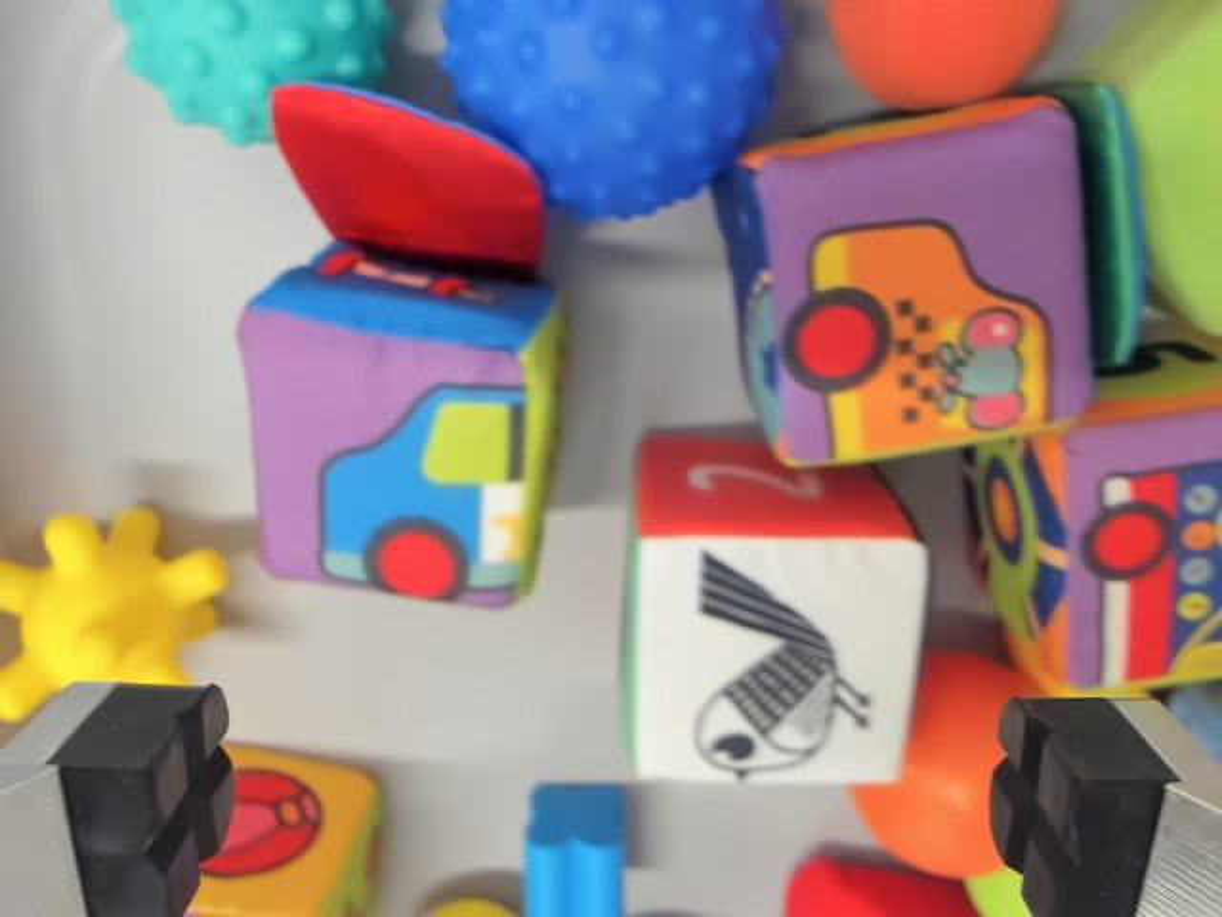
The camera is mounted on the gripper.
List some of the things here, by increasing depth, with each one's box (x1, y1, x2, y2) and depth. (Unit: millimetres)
blue plastic block: [443, 0, 781, 218]; 221 mm
purple bus print cube: [718, 97, 1092, 466]; 230 mm
teal spiky ball: [113, 0, 393, 145]; 235 mm
purple bus print cube: [239, 86, 561, 608]; 241 mm
orange ball: [829, 0, 1062, 109]; 247 mm
purple bus print cube: [970, 321, 1222, 693]; 253 mm
white bird print cube: [622, 432, 930, 783]; 262 mm
yellow knobby toy: [0, 508, 227, 720]; 294 mm
orange ball: [852, 651, 1039, 879]; 302 mm
blue plastic block: [525, 785, 624, 917]; 346 mm

